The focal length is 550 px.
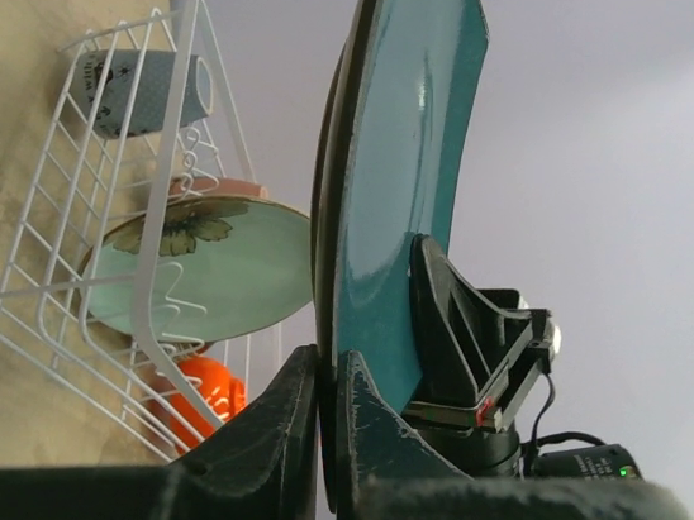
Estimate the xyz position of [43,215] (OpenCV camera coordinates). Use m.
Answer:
(-0.219, -0.032, 0.397)

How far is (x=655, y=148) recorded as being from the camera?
0.799 metres

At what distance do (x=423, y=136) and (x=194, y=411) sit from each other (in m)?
0.443

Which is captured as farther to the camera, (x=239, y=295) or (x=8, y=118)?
(x=239, y=295)

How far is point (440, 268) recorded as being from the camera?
258 millimetres

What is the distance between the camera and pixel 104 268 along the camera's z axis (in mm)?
399

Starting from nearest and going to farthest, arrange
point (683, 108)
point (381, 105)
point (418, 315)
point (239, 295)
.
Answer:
point (381, 105), point (418, 315), point (239, 295), point (683, 108)

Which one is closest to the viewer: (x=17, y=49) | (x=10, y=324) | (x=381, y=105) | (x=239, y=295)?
(x=381, y=105)

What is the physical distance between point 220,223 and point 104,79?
0.134 metres

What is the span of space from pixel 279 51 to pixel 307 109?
0.095m

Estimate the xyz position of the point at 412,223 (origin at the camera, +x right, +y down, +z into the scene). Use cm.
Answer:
(2.6, -1.5, 21.7)

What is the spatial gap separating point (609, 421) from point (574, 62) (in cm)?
53.9

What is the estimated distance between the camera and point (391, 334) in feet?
0.695

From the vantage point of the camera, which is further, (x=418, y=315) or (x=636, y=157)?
(x=636, y=157)

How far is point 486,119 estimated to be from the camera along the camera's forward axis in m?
0.805

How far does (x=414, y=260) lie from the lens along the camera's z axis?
246 millimetres

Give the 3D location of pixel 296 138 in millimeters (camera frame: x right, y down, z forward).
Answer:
(-73, -179, 812)

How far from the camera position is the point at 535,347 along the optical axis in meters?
0.325

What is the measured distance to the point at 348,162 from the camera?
0.111m

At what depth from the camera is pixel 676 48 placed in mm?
797

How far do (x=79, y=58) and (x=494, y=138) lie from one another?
22.49 inches

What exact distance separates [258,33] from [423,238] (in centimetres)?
67.4

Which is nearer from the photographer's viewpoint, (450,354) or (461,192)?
(450,354)
